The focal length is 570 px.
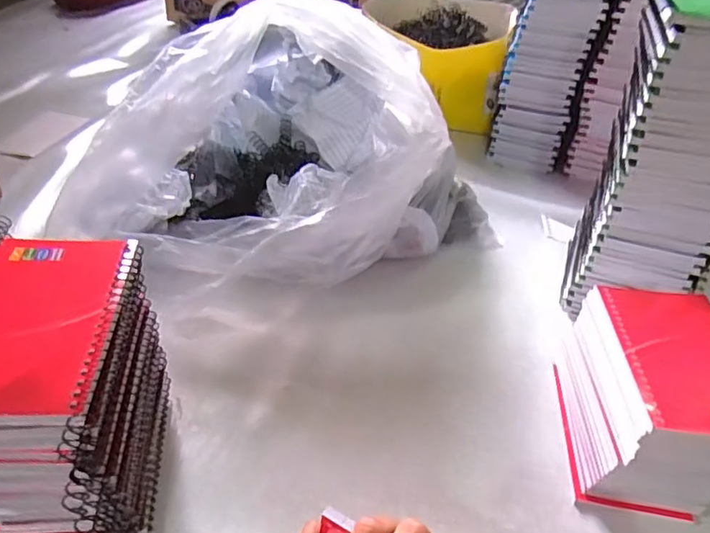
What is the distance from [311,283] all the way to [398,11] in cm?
58.6

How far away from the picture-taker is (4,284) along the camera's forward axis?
0.309 metres

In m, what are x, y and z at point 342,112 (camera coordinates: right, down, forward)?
(-0.015, -0.159, 0.592)

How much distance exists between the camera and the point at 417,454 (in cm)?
44.9

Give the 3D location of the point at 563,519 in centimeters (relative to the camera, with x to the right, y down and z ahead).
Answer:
(14.6, 17.9, 41.2)

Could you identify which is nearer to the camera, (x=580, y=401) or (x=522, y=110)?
(x=580, y=401)

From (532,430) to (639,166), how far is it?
231 millimetres

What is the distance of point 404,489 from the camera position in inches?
16.62

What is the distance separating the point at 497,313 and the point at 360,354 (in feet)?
0.486

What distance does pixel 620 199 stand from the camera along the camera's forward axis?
502 millimetres

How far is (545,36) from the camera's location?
27.79 inches

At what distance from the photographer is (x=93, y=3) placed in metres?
1.134

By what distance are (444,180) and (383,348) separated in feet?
0.718

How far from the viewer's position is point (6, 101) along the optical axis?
2.630 feet

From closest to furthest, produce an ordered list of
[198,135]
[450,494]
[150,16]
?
[450,494], [198,135], [150,16]

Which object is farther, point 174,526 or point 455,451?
point 455,451

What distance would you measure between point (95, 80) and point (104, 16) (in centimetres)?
31.1

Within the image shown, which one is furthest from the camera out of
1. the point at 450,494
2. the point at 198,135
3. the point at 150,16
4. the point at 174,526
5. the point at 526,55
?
the point at 150,16

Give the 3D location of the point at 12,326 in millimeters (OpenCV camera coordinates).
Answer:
(-180, 32, 285)

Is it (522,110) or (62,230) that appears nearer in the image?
(62,230)

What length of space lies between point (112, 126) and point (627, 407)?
471mm

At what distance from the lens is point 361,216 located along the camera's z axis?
1.669ft

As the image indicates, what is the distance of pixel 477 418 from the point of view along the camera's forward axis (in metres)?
0.480
